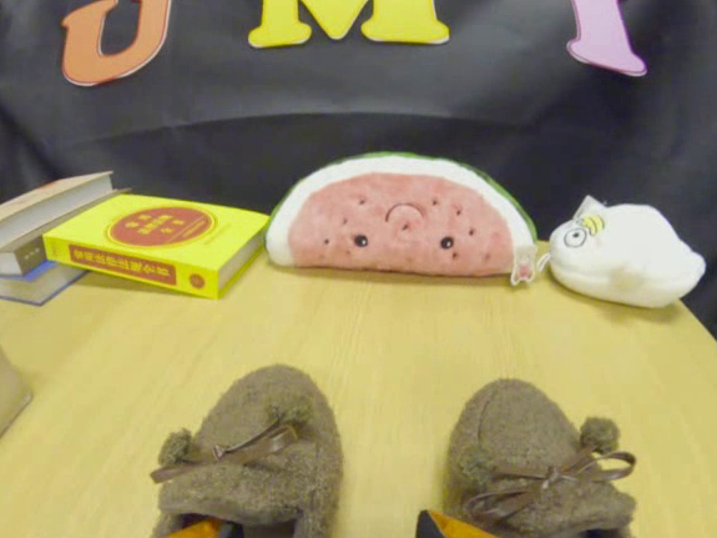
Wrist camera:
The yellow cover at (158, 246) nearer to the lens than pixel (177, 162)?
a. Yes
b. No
a. Yes

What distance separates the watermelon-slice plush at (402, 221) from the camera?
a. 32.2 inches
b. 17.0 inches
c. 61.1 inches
b. 17.0 inches

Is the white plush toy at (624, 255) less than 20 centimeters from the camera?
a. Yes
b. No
b. No

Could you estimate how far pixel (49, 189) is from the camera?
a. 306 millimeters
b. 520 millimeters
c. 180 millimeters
b. 520 millimeters

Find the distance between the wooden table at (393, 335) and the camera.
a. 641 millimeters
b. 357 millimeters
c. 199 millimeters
b. 357 millimeters

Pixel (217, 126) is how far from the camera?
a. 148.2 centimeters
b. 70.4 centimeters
b. 70.4 centimeters

